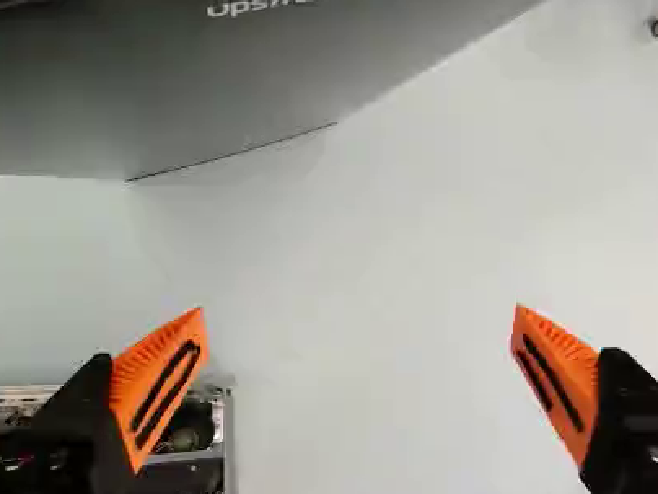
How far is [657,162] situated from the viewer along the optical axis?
1.179m

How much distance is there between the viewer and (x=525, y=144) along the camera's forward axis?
1051mm

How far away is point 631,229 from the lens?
1190mm

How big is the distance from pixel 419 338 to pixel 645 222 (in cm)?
88.0

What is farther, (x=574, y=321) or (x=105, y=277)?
(x=574, y=321)

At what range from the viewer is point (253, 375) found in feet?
3.120

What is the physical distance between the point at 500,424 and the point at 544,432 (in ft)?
0.603

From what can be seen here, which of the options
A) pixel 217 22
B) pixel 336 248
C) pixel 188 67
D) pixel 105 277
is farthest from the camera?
pixel 336 248

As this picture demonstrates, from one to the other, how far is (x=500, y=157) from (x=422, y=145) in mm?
243

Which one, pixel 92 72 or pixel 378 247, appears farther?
pixel 378 247

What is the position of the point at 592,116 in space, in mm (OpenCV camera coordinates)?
(791, -393, 1091)

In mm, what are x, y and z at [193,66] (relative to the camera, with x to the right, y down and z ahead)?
(-69, -93, 202)

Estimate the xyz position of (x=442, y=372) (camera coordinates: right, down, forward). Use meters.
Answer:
(0.320, 0.350, 1.083)

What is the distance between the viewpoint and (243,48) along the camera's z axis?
0.197m

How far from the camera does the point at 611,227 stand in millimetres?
1168

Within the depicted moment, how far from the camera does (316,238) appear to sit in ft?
3.092

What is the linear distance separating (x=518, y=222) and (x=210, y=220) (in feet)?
2.728

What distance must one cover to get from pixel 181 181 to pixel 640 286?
144.4 cm

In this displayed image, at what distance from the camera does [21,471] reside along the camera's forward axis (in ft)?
0.367

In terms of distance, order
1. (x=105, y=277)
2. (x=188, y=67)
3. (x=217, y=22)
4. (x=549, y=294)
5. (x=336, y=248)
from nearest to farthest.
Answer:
(x=217, y=22) < (x=188, y=67) < (x=105, y=277) < (x=336, y=248) < (x=549, y=294)

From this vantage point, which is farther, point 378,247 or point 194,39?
point 378,247

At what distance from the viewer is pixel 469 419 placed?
1.130 m

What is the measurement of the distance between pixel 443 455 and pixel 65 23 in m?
1.273
